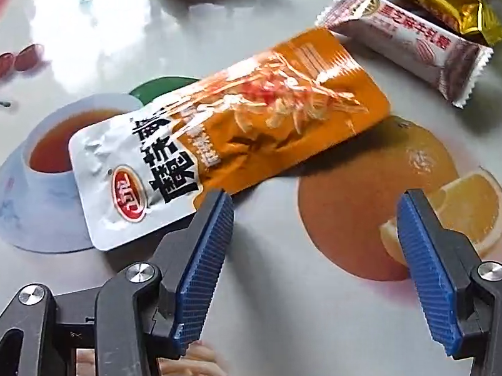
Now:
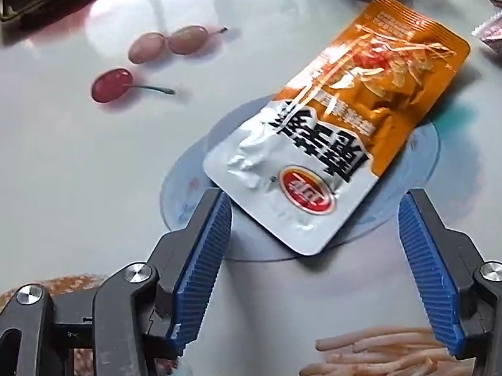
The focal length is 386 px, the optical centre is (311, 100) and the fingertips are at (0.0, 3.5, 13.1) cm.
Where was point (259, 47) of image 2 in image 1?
[79, 58]
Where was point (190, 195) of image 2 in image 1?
[7, 193]
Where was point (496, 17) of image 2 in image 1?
out of view
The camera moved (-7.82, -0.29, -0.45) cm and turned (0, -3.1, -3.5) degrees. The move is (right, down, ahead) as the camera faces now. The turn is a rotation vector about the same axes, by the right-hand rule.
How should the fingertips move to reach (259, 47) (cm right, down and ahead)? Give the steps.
Match in image 1: (79, 58)
Lens distortion: too large to triangulate
Depth by eye ≈ 17.1 cm
Right of the camera = (x - centre x) * depth / focal length = (259 - 311) * 17.1 / 386 = -2.3 cm
Down from the camera = (y - centre y) * depth / focal length = (47 - 100) * 17.1 / 386 = -2.3 cm
From the fingertips = (right, down, depth) - fingertips = (-2.3, -2.3, 17.1) - (0.0, 3.5, 13.1) = (-2.3, -5.8, 4.0) cm
Between the fingers? no
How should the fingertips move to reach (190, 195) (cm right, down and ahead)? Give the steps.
Match in image 1: (7, 193)
Lens distortion: too large to triangulate
Depth by eye ≈ 13.1 cm
Right of the camera ≈ -4.4 cm
Down from the camera ≈ 3.4 cm
From the fingertips = (right, down, depth) - fingertips = (-4.4, 3.4, 13.1) - (0.0, 3.5, 13.1) = (-4.4, -0.1, 0.0) cm
Between the fingers? maybe
